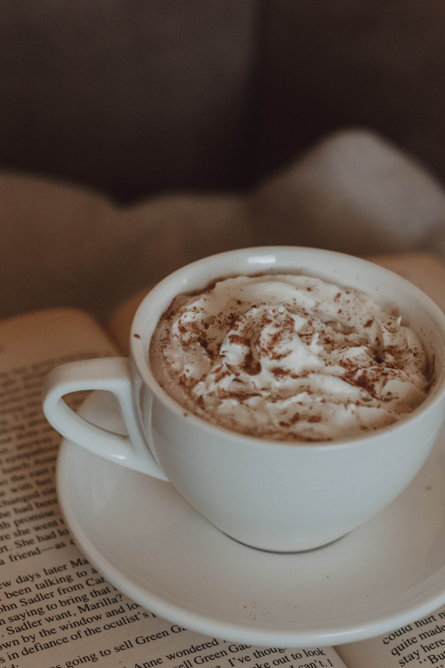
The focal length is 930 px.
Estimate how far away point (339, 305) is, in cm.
30.7
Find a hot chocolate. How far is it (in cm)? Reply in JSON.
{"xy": [287, 358], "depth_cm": 27.5}
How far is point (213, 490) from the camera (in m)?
0.266
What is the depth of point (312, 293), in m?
0.311
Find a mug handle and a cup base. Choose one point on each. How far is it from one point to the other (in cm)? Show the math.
Mug handle: pixel (89, 431), depth ≈ 28.8 cm
Cup base: pixel (287, 552), depth ≈ 29.0 cm
Gap in the image plane ≈ 7.2 cm
Depth gap = 29.0 − 28.8 = 0.2 cm
Straight-line distance = √(gap in the image plane² + depth gap²) = √(7.2² + 0.2²) = 7.2 cm
